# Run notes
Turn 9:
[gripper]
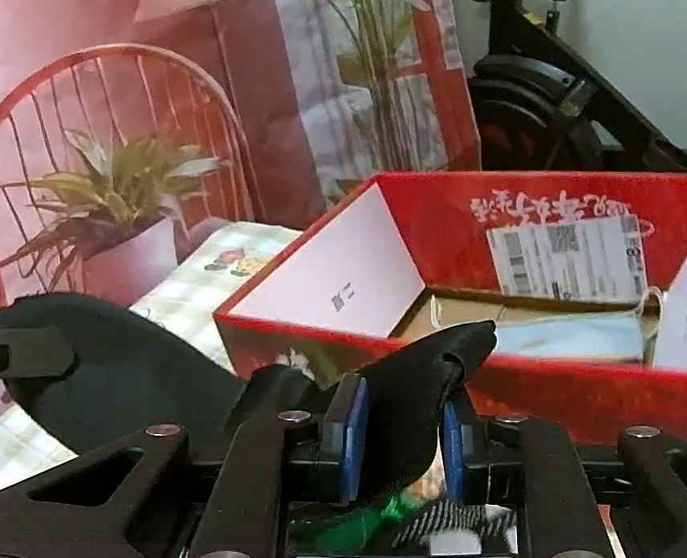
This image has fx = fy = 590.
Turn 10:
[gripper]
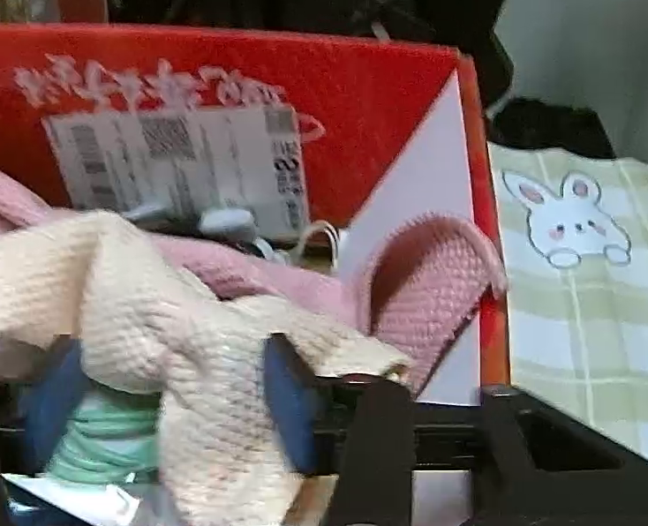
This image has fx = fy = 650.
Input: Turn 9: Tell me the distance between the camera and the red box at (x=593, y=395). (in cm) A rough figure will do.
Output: About 25 centimetres.
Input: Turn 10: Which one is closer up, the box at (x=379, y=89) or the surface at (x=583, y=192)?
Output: The box at (x=379, y=89).
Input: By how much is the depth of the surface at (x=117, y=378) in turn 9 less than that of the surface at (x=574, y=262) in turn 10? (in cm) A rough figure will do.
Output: 18 centimetres.
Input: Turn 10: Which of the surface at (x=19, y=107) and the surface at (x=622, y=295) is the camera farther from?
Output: The surface at (x=622, y=295).
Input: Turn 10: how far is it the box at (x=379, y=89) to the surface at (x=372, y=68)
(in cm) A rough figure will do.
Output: About 1 centimetre.
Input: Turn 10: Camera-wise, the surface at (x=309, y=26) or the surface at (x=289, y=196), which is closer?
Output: The surface at (x=289, y=196).
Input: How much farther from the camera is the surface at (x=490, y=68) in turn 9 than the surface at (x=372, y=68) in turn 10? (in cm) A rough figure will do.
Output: 90 centimetres.
